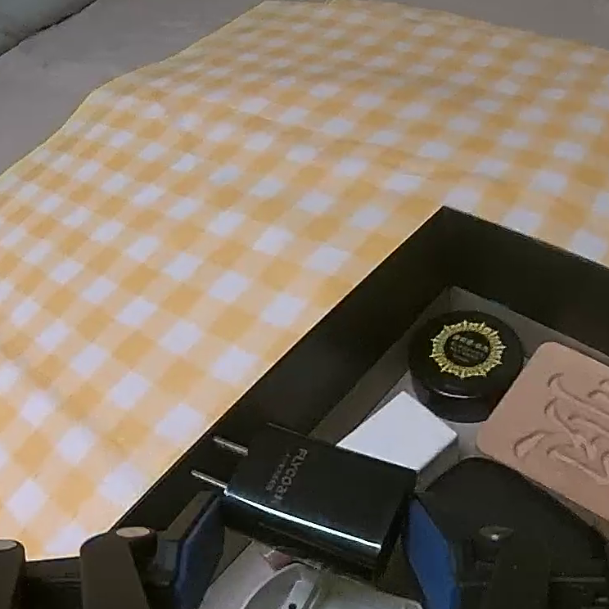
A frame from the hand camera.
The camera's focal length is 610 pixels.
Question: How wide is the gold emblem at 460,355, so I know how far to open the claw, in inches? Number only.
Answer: 1.2

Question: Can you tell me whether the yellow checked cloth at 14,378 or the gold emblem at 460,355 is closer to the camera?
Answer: gold emblem

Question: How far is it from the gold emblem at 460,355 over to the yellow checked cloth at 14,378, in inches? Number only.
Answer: 9.7

